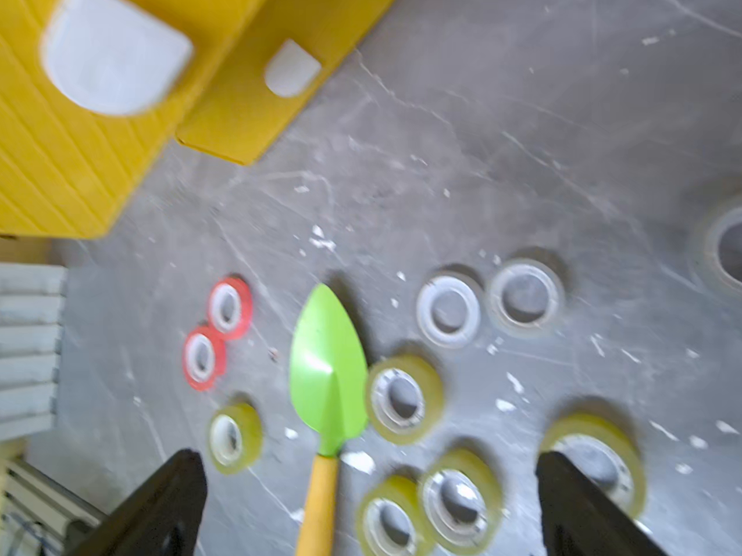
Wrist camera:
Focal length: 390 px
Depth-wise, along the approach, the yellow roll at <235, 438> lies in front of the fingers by 167 millimeters.
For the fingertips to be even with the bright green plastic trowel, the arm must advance 162 millimeters.
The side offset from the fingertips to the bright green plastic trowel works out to 26 millimeters left.
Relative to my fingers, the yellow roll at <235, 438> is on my left.
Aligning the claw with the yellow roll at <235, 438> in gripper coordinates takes 109 millimeters left and 197 millimeters down.
